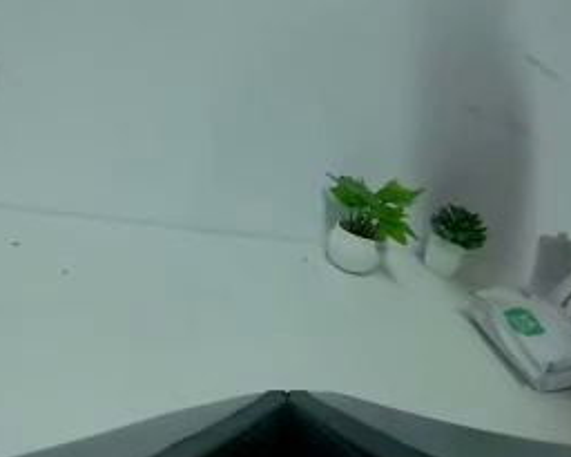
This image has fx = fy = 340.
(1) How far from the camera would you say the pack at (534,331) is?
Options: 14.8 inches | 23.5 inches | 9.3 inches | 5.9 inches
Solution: 9.3 inches
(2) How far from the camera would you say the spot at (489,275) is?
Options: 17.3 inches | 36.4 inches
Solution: 17.3 inches
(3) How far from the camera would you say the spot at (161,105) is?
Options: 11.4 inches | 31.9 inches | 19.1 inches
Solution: 11.4 inches
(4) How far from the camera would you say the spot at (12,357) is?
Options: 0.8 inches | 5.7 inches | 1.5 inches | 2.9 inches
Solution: 5.7 inches
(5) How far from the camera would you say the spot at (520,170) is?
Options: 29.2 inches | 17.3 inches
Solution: 17.3 inches
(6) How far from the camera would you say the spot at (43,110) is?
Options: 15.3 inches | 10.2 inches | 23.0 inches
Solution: 10.2 inches
